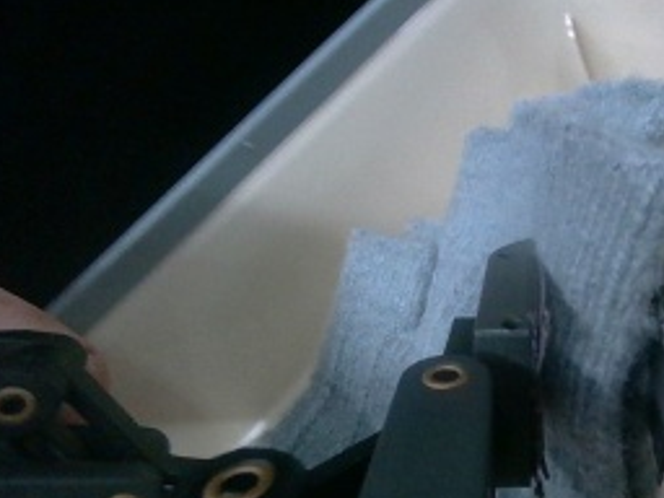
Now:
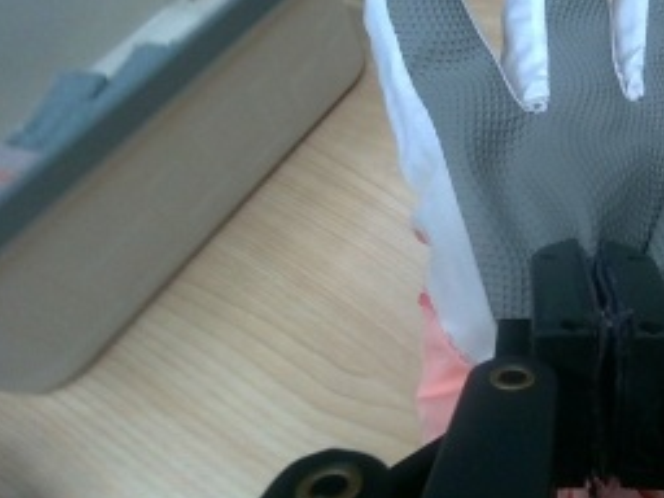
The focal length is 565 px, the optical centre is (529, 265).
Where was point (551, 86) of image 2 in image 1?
out of view
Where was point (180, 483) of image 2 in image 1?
out of view
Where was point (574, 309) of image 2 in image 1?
on the gripper
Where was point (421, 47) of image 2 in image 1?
out of view
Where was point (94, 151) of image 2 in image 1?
out of view
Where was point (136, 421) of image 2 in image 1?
out of view
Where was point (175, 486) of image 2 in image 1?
out of view
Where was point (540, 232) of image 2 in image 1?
moved
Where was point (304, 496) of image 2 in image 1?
on the gripper
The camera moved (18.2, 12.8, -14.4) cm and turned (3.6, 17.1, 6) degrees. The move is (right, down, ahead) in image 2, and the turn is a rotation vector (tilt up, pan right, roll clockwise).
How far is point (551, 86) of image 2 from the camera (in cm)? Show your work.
Match in image 1: out of view, so can't triangulate
Depth by eye ≈ 16.1 cm
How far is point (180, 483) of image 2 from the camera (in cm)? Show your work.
Match in image 1: out of view, so can't triangulate
Depth by eye ≈ 22.7 cm
